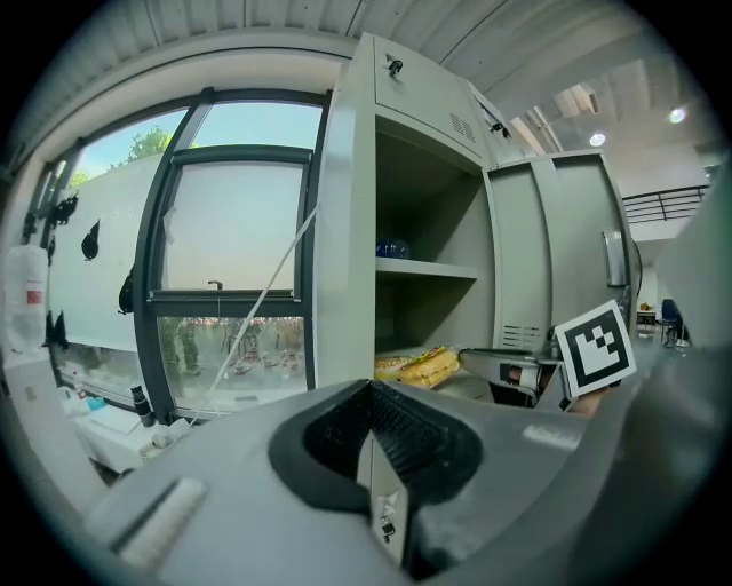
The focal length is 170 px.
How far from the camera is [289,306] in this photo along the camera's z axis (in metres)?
0.777

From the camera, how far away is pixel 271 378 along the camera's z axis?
97.6cm

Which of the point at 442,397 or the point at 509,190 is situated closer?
the point at 442,397

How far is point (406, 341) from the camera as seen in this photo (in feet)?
1.823

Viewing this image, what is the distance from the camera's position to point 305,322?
0.794m

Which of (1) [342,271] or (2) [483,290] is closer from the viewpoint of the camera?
(1) [342,271]

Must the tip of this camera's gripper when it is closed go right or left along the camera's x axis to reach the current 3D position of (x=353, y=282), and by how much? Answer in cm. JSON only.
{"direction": "left", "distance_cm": 2.2}

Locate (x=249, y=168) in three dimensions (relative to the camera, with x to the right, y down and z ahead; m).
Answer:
(-0.634, -0.681, 0.697)

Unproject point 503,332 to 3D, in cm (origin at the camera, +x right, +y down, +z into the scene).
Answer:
(25.1, 6.9, 26.7)

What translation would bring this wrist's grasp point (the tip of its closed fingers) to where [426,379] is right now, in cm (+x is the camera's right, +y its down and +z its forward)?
(6.3, 4.9, 8.2)

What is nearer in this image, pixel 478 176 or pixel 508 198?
pixel 508 198

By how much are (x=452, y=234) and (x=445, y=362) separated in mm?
316

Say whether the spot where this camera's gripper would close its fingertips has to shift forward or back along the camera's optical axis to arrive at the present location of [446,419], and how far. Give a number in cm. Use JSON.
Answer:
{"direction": "back", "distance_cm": 5.3}

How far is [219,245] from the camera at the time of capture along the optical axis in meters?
0.664

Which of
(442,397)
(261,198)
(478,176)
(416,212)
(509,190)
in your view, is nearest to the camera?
(442,397)

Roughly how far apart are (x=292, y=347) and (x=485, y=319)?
3.253 ft

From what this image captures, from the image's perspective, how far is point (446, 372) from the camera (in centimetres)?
19.9

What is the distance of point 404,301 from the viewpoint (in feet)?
1.918

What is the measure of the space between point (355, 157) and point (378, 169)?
18.0 centimetres

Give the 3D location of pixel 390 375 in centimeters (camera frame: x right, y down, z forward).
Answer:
(3.5, 12.5, 25.1)

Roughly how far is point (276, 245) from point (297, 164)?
1.616ft

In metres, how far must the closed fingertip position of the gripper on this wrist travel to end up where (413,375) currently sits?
0.109

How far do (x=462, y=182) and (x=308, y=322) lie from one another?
794mm

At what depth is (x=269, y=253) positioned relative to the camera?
2.475 ft

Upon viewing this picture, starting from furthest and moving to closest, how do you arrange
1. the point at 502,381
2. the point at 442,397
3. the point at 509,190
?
the point at 509,190 > the point at 502,381 > the point at 442,397

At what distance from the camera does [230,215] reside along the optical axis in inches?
26.72

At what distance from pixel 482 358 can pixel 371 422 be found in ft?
0.500
